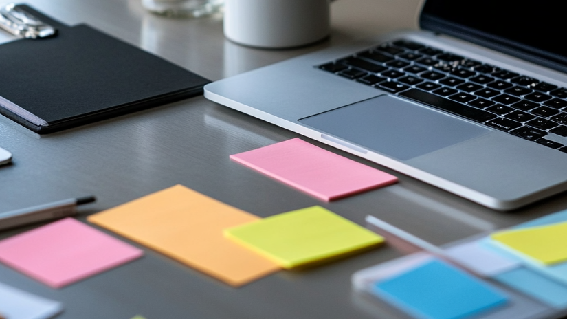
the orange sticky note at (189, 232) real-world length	0.115 m
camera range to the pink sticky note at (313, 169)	0.997 m
